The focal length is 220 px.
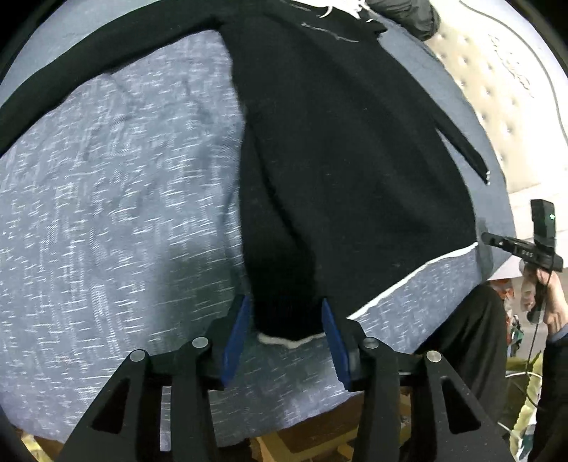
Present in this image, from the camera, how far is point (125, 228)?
11.5 centimetres

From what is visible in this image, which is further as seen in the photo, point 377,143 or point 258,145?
point 377,143

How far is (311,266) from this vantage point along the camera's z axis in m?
0.15

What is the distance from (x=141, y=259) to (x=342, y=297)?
13.9 centimetres

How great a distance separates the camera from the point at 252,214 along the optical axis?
0.15 meters

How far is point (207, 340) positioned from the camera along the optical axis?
75mm

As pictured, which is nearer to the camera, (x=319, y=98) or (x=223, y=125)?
(x=223, y=125)

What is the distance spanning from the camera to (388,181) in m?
0.19

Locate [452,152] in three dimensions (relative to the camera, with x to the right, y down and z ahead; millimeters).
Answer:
(364, -196, 339)

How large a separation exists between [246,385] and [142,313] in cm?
8.3

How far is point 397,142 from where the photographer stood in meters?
0.23

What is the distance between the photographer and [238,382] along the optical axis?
0.12 meters

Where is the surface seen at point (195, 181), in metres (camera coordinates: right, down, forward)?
(-0.064, -0.043, 0.141)

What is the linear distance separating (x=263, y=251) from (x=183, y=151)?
0.325 ft

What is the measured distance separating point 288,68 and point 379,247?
21.5 centimetres

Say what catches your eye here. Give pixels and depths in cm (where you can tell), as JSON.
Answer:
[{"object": "padded headboard", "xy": [496, 89]}, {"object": "black long-sleeved sweater", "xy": [348, 150], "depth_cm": 19.0}, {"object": "blue-grey bed cover", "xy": [106, 213], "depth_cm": 11.1}]

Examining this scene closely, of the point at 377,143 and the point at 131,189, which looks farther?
the point at 377,143

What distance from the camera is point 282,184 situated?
154 millimetres
